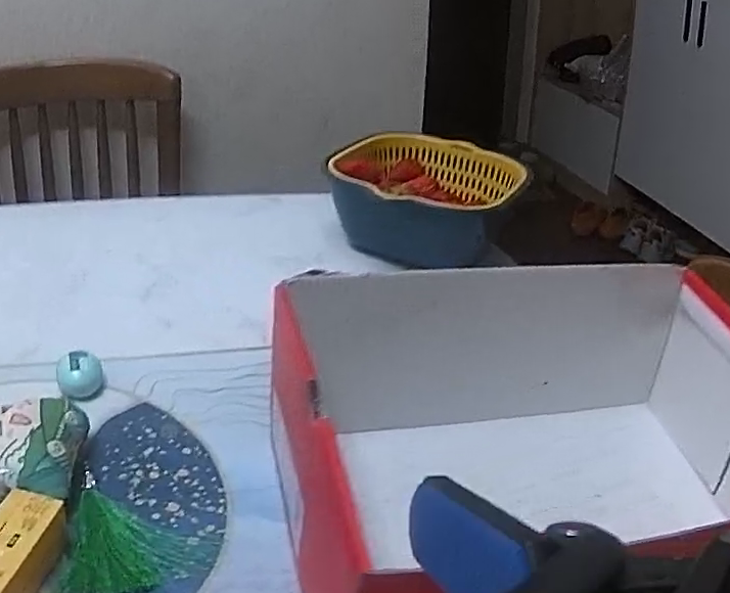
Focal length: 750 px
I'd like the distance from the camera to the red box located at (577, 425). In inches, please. It's roughly 20.0 inches from the lens.
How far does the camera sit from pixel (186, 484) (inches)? Maybe 16.7 inches.
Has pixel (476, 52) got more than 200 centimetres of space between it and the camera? yes
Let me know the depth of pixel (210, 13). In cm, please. About 134.9 centimetres.
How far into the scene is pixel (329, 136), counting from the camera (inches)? It's 60.9 inches away.
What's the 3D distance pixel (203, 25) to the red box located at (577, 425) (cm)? The distance is about 112.5 centimetres.
